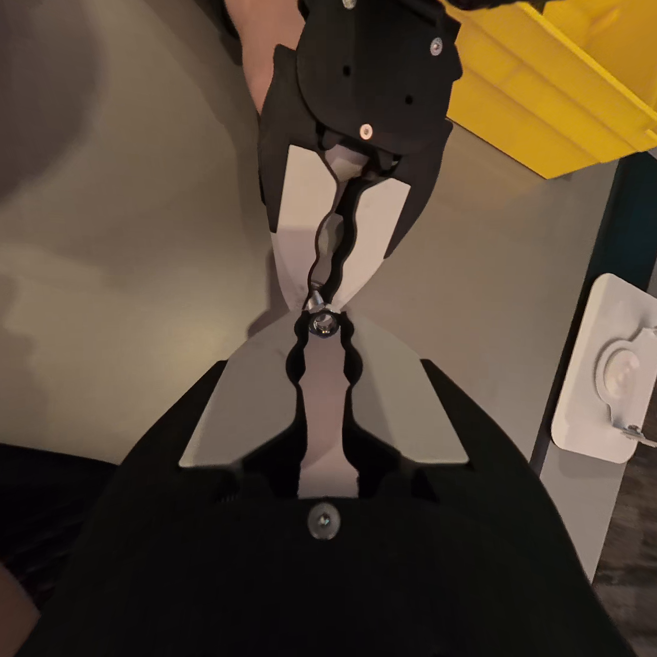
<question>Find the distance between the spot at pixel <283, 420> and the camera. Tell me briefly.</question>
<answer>The camera is 7.4cm from the spot at pixel <283, 420>.</answer>
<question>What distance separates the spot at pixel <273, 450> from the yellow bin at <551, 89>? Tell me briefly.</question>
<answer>Around 31.4cm.</answer>
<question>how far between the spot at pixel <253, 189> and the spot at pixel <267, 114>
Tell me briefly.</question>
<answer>Around 11.7cm.</answer>
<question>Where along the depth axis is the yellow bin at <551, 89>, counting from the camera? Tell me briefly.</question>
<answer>Its depth is about 21.0cm.</answer>
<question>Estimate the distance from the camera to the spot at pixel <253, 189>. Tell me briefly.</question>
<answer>About 22.9cm from the camera.</answer>
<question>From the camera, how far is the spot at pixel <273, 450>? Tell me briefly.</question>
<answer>6.8cm from the camera.</answer>
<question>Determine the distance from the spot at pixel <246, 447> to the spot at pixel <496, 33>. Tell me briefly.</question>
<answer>roughly 29.0cm</answer>
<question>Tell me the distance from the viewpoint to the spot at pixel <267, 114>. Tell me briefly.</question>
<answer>Its depth is about 11.9cm.</answer>
